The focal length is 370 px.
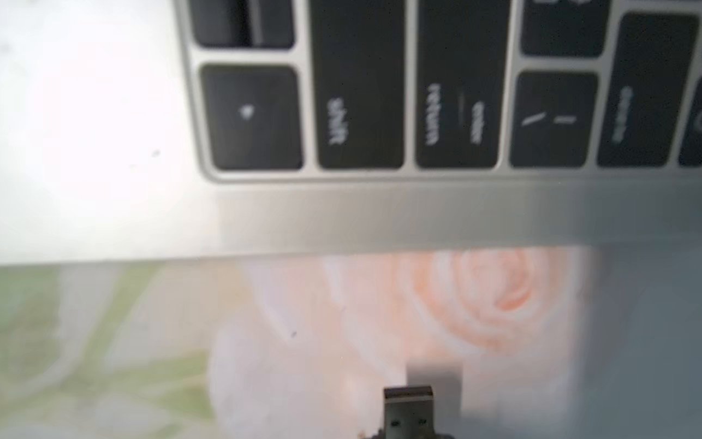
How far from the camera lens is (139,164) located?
0.229 ft

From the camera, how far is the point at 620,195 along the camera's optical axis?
0.236 ft

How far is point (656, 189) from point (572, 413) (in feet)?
0.208

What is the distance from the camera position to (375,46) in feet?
0.215

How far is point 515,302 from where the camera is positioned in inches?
3.42

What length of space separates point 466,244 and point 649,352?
0.067 meters

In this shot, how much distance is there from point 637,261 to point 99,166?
118 mm

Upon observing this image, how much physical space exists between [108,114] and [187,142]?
1.2 cm

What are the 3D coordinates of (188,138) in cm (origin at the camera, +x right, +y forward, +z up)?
(-2.7, 6.9, 1.3)

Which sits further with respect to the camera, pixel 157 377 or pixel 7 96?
pixel 157 377

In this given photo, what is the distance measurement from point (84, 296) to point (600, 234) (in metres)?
0.113

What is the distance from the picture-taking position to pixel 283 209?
0.240ft

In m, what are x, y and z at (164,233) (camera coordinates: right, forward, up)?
(-0.034, 0.074, -0.003)

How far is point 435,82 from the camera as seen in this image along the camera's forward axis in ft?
0.220

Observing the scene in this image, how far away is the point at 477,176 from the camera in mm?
72

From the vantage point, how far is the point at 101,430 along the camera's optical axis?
0.096 metres

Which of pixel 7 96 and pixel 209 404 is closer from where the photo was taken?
pixel 7 96

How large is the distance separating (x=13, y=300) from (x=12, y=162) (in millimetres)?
34

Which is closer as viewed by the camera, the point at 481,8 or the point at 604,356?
the point at 481,8

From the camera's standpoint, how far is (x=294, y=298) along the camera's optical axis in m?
0.087

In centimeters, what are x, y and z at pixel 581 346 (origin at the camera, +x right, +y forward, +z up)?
(6.3, 9.1, -3.2)
